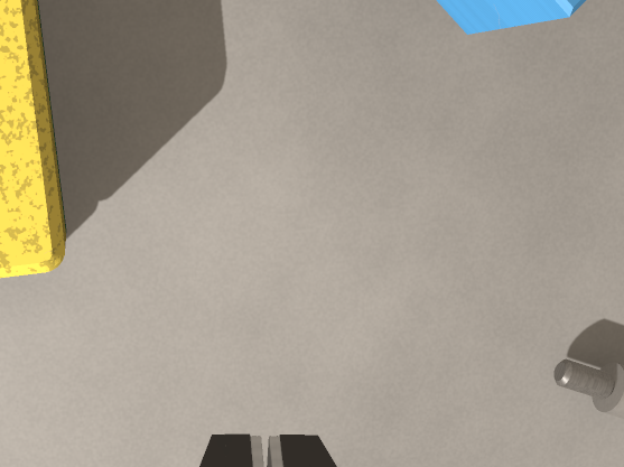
> Work out how far the gripper fingertips are from the plug.
1) 0.098 m
2) 0.191 m
1
> From the wrist camera view, is point 376,278 on the gripper's left side?
1) No
2) Yes
1
> distance from fingertips to point 329,285?
1) 0.015 m
2) 0.069 m
3) 0.032 m
4) 0.007 m
2
